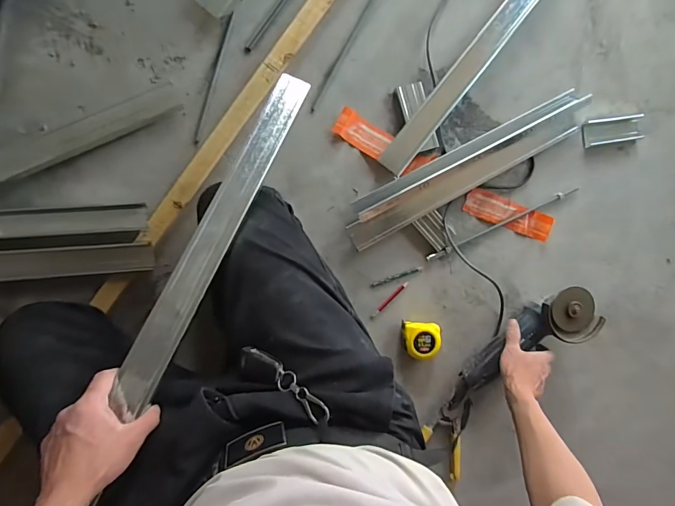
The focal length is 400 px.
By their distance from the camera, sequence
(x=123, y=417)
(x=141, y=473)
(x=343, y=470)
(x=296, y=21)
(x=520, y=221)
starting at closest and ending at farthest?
(x=343, y=470)
(x=141, y=473)
(x=123, y=417)
(x=296, y=21)
(x=520, y=221)

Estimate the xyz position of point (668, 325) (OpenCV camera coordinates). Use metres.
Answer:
(0.696, 0.152, 0.789)

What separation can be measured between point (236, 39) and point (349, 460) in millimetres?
674

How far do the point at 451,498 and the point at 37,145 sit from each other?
794mm

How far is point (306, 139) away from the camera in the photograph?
730 millimetres

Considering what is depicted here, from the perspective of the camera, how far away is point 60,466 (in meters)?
0.438

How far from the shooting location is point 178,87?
2.333ft

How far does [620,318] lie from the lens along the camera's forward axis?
79.4 centimetres

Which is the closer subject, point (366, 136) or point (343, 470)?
point (343, 470)

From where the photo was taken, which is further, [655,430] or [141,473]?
[655,430]

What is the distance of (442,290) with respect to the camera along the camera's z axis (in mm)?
773

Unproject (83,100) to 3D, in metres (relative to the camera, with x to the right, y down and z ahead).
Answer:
(-0.416, -0.252, 0.707)

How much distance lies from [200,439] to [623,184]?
85.1cm

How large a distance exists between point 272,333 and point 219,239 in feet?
0.481

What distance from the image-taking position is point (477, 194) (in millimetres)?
750

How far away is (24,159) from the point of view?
2.266 feet

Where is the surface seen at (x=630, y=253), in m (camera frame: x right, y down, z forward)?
(0.595, 0.001, 0.766)

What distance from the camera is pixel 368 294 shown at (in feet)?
2.498

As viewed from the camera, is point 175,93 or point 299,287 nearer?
point 299,287

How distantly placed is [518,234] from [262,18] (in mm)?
614

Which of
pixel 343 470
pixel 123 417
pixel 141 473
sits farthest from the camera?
pixel 123 417

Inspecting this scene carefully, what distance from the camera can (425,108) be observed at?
71.0cm

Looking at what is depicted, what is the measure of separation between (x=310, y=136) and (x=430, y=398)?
54.6cm
